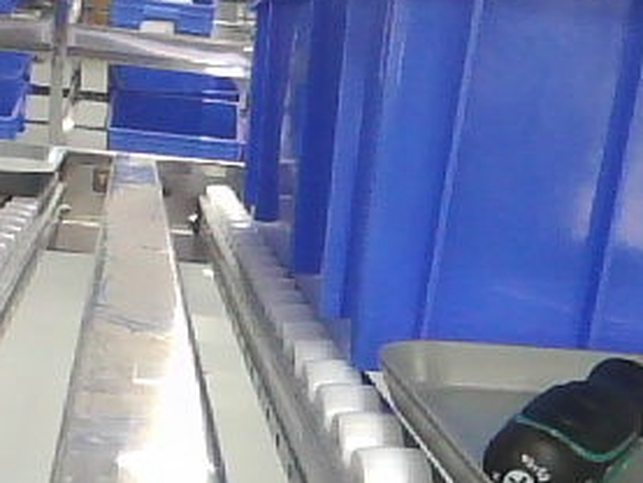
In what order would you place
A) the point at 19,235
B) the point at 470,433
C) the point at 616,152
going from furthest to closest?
the point at 19,235, the point at 616,152, the point at 470,433

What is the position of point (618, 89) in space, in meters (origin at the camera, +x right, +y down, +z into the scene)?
(0.109, -0.056, 0.440)

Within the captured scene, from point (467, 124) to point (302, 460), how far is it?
140 millimetres

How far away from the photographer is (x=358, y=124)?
466mm

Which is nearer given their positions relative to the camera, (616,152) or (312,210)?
(616,152)

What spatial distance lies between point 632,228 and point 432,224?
0.077 meters

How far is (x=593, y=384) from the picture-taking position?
0.348 m

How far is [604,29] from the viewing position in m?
0.434

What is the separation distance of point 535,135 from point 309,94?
5.92 inches

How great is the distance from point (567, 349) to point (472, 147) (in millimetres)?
85

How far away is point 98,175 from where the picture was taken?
44.54 inches

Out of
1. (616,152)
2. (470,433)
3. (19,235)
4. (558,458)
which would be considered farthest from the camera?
(19,235)

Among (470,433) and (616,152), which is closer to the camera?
(470,433)

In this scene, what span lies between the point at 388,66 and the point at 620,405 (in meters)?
0.159

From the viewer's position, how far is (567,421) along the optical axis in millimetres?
308

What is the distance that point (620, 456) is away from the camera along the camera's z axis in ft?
1.048

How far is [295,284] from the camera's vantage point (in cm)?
61.4

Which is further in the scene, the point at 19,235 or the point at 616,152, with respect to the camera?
the point at 19,235

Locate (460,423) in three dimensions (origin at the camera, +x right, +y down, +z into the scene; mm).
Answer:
(47, 63, 394)

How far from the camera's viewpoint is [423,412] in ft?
1.195

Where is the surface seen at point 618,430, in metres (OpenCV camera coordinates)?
(0.081, 0.052, 0.321)

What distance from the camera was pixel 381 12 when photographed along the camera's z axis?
0.445 metres

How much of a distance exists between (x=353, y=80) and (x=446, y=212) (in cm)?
6.9
